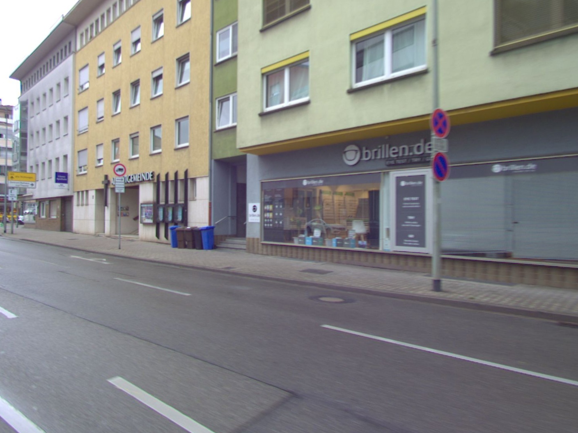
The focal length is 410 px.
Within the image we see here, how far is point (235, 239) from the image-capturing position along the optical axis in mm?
17468

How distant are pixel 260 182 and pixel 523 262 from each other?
28.4ft

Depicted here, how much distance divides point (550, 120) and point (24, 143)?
42.1 metres

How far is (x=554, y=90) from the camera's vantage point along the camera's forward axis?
8.36 meters

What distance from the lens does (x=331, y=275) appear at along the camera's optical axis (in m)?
11.0

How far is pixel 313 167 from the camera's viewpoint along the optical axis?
44.5ft

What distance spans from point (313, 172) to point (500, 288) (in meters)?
6.44

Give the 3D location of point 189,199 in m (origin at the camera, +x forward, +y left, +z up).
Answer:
(18.52, 4.59, 0.75)

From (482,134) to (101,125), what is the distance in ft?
75.6

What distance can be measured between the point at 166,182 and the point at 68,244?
7.04 meters

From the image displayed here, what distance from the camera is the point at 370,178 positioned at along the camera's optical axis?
12.1m

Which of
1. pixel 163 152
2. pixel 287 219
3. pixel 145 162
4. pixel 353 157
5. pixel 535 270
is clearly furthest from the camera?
pixel 145 162

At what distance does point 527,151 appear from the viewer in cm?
951

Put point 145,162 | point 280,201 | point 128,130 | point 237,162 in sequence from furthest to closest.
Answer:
point 128,130
point 145,162
point 237,162
point 280,201

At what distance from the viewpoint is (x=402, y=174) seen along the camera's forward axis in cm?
1141

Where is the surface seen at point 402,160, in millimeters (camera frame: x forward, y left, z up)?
(11556, -3091, 1508)

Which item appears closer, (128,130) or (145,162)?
(145,162)

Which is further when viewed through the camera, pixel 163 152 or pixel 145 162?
pixel 145 162

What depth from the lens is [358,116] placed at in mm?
11222

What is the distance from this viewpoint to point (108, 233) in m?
24.5

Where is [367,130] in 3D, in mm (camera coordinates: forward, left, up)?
(11281, -2093, 2276)

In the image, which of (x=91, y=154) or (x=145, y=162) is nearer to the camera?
(x=145, y=162)

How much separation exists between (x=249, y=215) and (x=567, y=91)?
1032 centimetres
